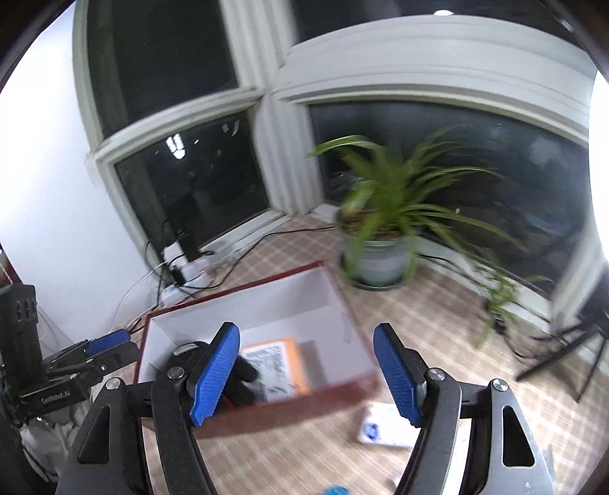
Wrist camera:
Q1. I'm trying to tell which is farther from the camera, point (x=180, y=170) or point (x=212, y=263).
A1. Point (x=212, y=263).

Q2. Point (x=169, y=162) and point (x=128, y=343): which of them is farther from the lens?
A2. Point (x=169, y=162).

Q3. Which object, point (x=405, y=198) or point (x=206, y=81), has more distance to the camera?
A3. Point (x=206, y=81).

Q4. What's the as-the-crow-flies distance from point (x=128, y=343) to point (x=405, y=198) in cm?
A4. Around 39.6 cm.

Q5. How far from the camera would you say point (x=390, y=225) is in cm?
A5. Around 36.7 cm.

